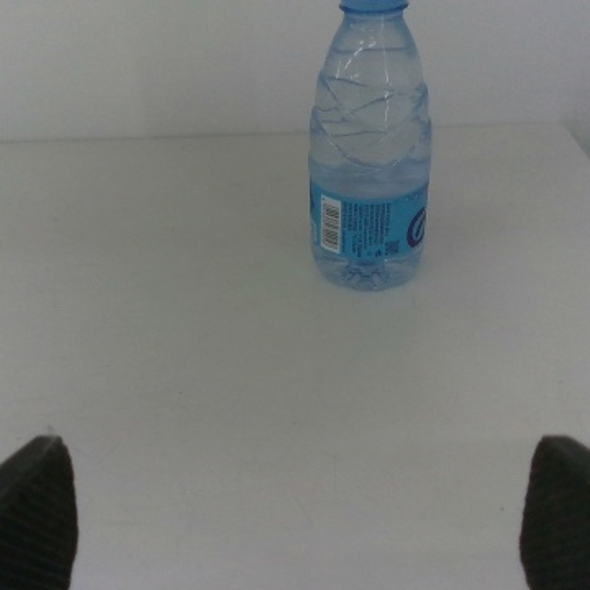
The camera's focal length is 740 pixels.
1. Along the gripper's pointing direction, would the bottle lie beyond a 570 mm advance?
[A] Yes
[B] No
[B]
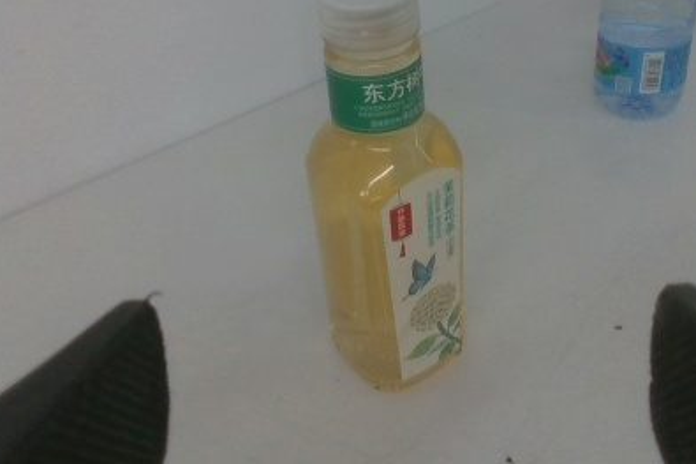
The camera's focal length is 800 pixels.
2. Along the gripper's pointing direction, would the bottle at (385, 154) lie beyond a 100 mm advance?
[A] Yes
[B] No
[A]
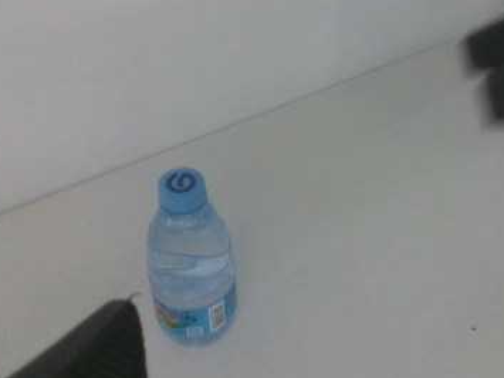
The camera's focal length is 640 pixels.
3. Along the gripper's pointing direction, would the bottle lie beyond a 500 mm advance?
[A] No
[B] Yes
[A]
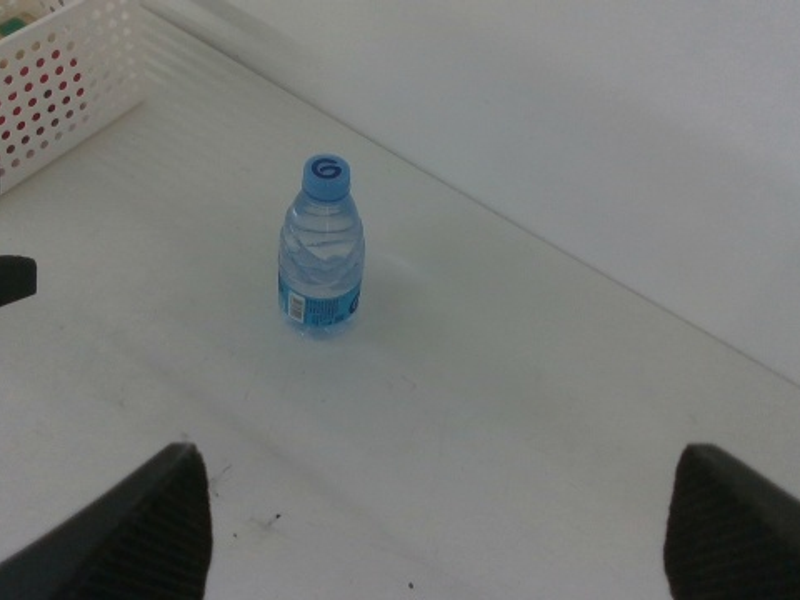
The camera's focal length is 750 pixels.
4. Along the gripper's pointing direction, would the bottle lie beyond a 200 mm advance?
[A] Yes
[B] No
[A]
